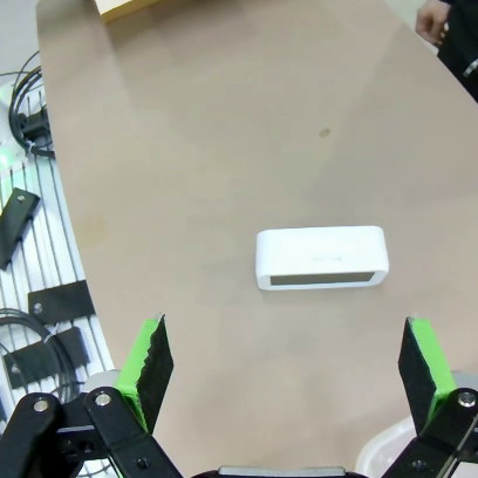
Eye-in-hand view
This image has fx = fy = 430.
Suppose two grippers wait at opposite side edges of the image. Which one, right or left, has the longer reach to the bare white clock?
=> Left
To move the bare white clock farther from the middle of the picture, which way would it have to go, left or right?
=> Right
